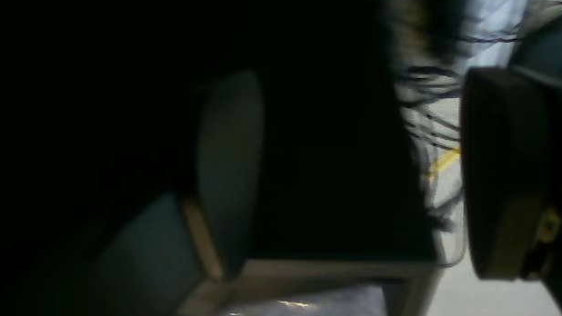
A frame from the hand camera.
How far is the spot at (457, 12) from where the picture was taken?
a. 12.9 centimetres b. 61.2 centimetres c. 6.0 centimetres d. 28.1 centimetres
b.
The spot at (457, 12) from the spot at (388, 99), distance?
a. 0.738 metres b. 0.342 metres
b.
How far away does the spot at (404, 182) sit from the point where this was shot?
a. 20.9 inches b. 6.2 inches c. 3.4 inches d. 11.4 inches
d.
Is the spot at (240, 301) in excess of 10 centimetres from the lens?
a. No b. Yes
b.
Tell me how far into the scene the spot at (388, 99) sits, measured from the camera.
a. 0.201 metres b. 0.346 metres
b.
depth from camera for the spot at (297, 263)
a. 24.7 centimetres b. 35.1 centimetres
a.
